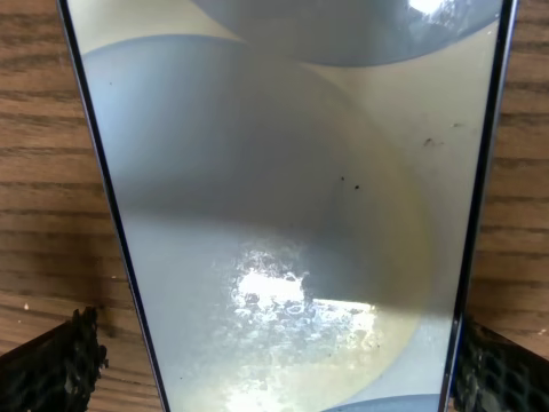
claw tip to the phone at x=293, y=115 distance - 5.6 centimeters
